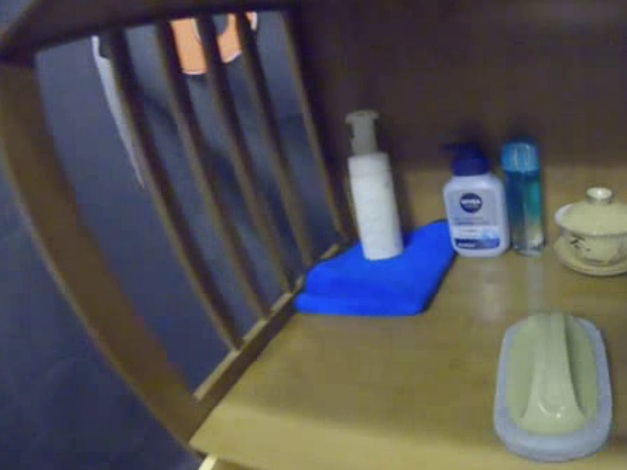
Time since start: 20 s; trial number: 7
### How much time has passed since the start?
20 seconds have passed since the start.

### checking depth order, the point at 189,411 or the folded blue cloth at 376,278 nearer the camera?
the point at 189,411

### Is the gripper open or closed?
I can't tell, because the gripper's fingers aren't clearly visible in the photo.

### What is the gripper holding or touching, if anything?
No gripper can be clearly seen in the photo, so it doesn't appear to be holding or touching anything.

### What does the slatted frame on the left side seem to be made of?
It seems to be made of wood.

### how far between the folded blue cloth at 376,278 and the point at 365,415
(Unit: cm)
16.8cm

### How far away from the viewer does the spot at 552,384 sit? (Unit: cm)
20.9cm

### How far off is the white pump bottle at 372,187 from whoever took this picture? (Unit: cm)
47.0cm

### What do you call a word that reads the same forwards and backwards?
It is called a palindrome.

